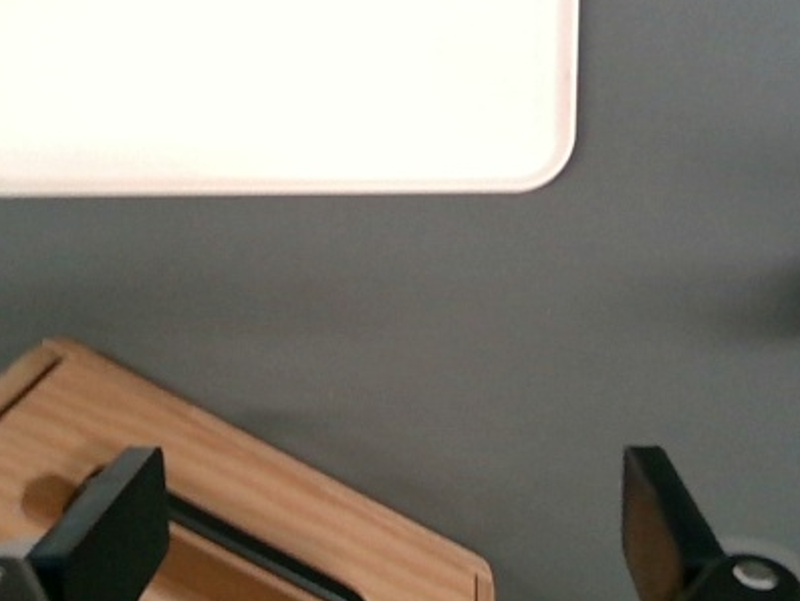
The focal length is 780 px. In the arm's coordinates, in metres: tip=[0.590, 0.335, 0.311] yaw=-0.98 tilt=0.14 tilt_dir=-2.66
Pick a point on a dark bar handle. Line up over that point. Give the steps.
Dark bar handle: pixel (234, 539)
Going straight down, the gripper lands at: (427, 145)
Error right in the image ~ -0.100 m
Error up in the image ~ -0.179 m
Image right, in the arm's axes = (cos(yaw), sin(yaw)) = (cos(-0.98), sin(-0.98)) = (0.557, -0.830)
Image up, in the arm's axes = (-sin(yaw), cos(yaw)) = (0.830, 0.557)
Move = error right * image right + error up * image up = -0.100 * (0.557, -0.830) + (-0.179) * (0.830, 0.557) = (-0.204, -0.017) m
New position = tip + move = (0.590, 0.335) + (-0.204, -0.017) = (0.386, 0.318) m
Distance to move = sqrt((-0.204)**2 + (-0.017)**2) = 0.205 m
Lined up before moving (within 0.02 m)? 0.205 >= 0.02, so no
